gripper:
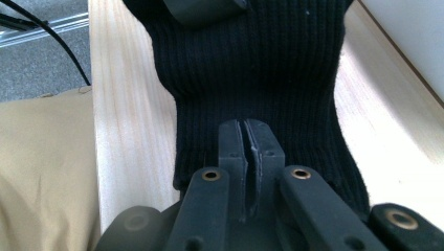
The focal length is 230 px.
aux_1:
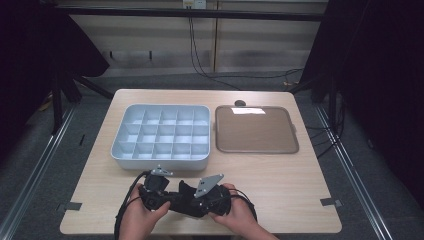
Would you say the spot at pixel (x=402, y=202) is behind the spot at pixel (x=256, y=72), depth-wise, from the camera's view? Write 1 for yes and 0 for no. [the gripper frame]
1
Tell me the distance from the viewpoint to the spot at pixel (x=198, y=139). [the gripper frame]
About 10 centimeters.
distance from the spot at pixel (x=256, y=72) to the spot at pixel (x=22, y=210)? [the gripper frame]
Roughly 23 centimeters in a straight line.
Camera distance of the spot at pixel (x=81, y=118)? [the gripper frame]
The depth is 22 centimeters.
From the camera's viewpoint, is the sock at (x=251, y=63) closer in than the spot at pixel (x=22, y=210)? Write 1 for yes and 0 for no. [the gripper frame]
1
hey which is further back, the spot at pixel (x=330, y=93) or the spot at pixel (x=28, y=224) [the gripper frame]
I think the spot at pixel (x=28, y=224).
